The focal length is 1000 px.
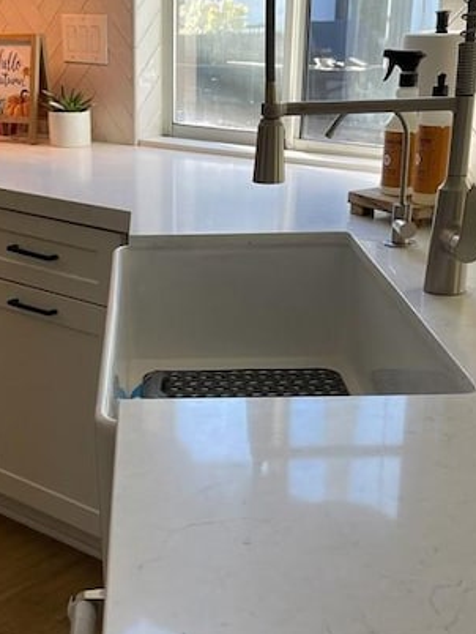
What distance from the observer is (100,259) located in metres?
2.18

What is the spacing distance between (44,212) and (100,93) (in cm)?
85

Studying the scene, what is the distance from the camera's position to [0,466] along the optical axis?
257 cm

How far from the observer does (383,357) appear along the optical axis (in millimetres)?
1565

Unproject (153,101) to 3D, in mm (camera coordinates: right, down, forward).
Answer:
(-250, -622, 2994)

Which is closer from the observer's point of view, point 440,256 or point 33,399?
point 440,256

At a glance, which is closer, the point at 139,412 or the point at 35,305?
the point at 139,412

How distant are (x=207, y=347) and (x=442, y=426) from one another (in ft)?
2.73

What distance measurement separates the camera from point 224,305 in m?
1.87

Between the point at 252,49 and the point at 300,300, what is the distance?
118 cm

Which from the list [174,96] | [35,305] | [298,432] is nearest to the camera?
[298,432]

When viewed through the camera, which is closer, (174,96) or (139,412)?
(139,412)

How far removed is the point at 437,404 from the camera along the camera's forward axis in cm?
110

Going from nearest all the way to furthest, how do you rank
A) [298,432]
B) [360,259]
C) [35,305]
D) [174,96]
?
1. [298,432]
2. [360,259]
3. [35,305]
4. [174,96]

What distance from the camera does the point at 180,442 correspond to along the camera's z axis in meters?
0.98

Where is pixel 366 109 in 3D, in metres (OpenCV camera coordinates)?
(0.17, -0.28, 1.42)

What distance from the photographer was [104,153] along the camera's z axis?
9.28 feet

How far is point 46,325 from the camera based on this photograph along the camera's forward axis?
2342 mm

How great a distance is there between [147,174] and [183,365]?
2.86 feet

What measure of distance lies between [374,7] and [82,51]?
0.89m

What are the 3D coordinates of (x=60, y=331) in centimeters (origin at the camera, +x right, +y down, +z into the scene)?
(-41, 3, 232)

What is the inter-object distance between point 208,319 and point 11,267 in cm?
72

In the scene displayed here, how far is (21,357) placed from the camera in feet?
7.95
